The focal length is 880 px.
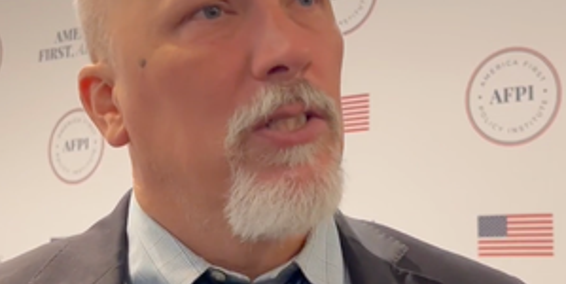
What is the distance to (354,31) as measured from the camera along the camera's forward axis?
234 cm

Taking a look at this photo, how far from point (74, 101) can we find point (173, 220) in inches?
75.1

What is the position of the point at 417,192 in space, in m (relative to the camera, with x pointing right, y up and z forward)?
(0.33, -0.12, 2.18)

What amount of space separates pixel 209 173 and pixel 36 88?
2137 mm

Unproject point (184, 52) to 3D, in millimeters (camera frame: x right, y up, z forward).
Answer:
(-113, 103, 1002)

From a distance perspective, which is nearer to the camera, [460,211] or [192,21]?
[192,21]

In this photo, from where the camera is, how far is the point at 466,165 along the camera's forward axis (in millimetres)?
2114

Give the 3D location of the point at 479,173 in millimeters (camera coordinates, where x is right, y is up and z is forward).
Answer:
(470, -74, 2095)

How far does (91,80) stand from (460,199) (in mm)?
1206

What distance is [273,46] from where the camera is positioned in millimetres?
986

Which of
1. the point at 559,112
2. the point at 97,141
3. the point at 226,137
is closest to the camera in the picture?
the point at 226,137

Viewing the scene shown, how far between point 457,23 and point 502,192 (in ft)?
1.42

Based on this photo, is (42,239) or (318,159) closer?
(318,159)

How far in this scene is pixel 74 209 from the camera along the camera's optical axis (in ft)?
9.33

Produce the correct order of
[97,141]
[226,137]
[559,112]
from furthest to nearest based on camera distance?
[97,141] → [559,112] → [226,137]

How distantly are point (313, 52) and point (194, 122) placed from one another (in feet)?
0.53

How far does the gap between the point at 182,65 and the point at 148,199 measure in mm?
196

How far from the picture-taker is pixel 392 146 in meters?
2.23

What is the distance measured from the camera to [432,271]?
1118 millimetres

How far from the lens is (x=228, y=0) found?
102 centimetres

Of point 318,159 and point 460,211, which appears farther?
point 460,211

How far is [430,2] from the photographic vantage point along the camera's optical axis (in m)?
2.21

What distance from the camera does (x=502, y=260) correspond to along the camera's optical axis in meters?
2.03
